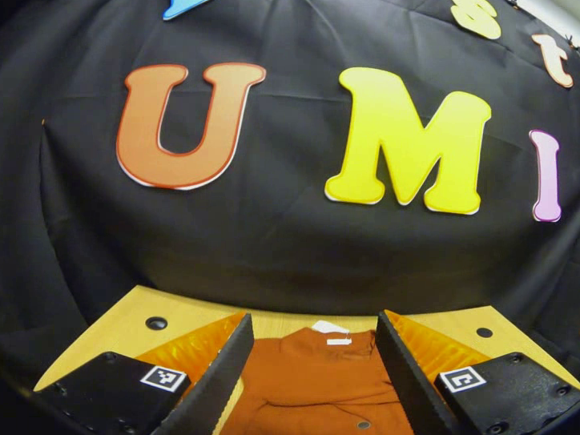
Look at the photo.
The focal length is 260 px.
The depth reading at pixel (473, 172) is 43.4 cm.
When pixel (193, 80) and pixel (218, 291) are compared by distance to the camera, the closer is pixel (193, 80).
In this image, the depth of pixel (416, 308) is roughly 55.8 cm.
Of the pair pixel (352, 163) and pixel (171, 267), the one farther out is pixel (171, 267).
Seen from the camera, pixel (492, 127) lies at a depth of 40.4 cm.
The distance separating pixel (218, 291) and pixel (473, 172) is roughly 64.9 cm.
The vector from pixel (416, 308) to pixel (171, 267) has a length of 61.2 cm.
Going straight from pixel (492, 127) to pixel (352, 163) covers 35.0 cm.
